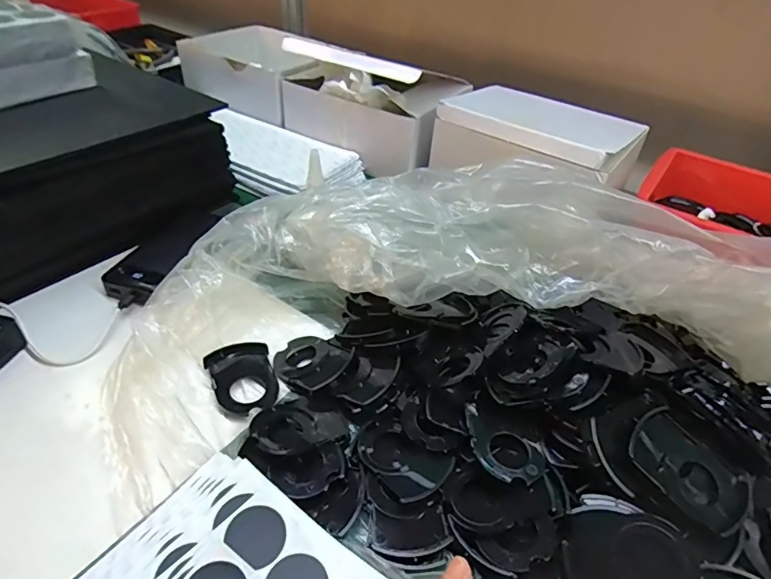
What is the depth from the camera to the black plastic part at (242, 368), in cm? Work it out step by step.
Opposite edges: (224, 346), (248, 414)
Real size parallel to the image plane ≈ 6.6 cm
Size in the image = √((248 - 224)² + (414 - 346)²) = 72 px
Focal length ≈ 490 px
Depth = focal length · real size / size in the image = 490 · 6.6 / 72 = 44.9 cm
